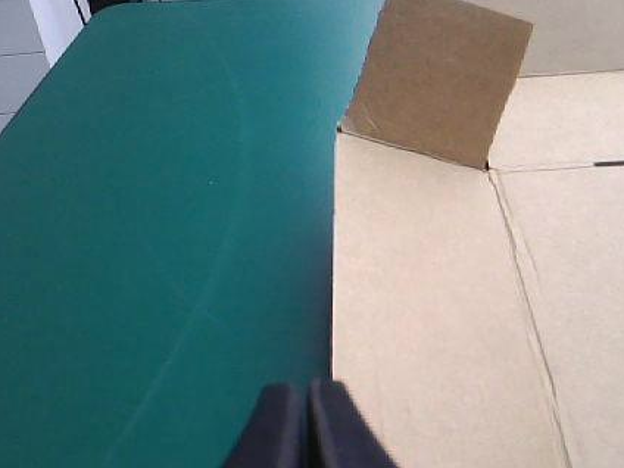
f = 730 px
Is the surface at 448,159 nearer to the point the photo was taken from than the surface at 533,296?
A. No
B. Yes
A
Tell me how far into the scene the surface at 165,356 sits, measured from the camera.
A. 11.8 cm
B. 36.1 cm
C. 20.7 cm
B
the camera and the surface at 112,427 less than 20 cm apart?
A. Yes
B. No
B
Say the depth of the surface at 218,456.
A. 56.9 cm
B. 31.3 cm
B
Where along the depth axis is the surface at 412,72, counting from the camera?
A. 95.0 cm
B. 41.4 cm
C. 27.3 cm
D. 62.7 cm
B
